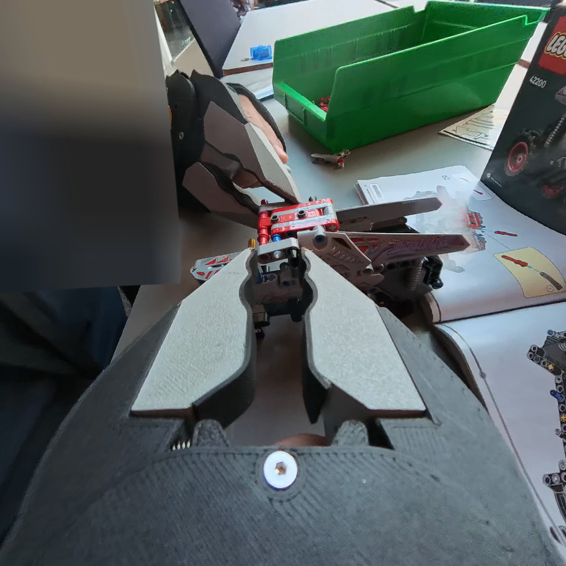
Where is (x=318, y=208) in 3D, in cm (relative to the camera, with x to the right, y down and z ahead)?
(2.1, -4.5, 16.6)

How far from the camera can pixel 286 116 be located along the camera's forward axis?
49.1 cm

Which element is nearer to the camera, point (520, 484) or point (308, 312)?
point (520, 484)

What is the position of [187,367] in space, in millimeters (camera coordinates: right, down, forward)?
(-25, 22, 73)

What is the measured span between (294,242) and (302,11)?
5.219ft

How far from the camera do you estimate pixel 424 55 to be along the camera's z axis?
31.7 cm

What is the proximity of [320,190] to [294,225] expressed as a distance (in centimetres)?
19.8

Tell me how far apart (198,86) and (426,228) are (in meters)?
0.228

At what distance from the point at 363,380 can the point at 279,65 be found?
1.746 feet

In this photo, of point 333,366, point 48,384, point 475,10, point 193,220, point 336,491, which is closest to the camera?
point 336,491

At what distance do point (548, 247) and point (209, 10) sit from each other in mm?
1449

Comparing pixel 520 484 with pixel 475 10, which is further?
pixel 475 10

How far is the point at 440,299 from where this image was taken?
20.5 cm

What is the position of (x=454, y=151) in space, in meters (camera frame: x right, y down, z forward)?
(0.215, -0.165, 0.349)

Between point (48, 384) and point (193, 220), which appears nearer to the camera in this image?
point (48, 384)

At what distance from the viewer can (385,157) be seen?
1.189ft

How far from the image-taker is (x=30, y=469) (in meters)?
0.210

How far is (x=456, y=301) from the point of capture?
20.3cm

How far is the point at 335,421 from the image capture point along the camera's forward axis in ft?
0.238

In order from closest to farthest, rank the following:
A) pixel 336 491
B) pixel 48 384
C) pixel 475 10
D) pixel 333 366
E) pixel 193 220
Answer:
pixel 336 491 → pixel 333 366 → pixel 48 384 → pixel 193 220 → pixel 475 10

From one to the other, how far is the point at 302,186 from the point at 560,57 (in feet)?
0.765

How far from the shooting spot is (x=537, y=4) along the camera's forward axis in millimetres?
1033

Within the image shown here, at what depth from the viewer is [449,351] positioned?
0.625 ft
